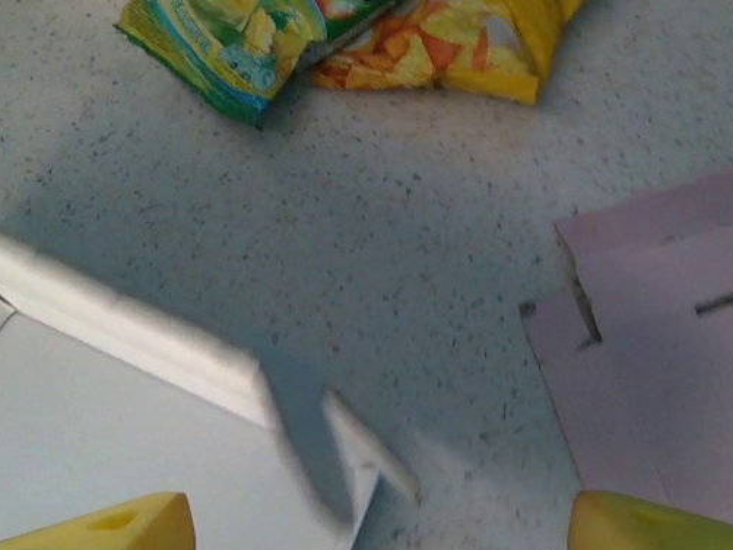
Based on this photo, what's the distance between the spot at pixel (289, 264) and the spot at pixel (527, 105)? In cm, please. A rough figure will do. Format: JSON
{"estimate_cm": 15}
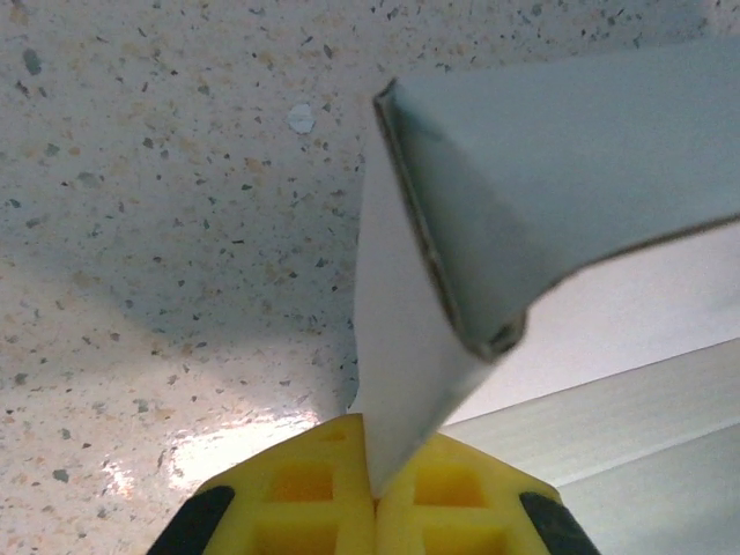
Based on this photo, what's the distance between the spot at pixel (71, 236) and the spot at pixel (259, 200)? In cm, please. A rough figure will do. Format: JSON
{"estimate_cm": 5}
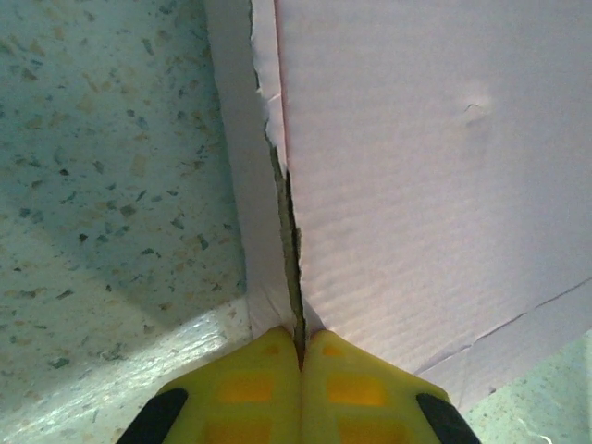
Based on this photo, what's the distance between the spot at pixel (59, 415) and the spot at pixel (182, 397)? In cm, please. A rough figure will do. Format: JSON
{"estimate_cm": 5}
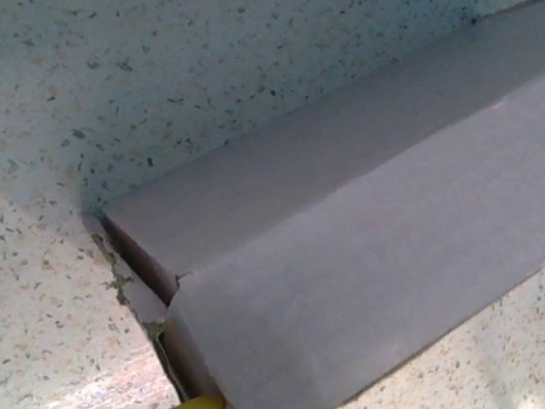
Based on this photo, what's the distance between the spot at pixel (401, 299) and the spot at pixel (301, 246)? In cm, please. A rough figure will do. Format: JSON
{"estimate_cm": 2}
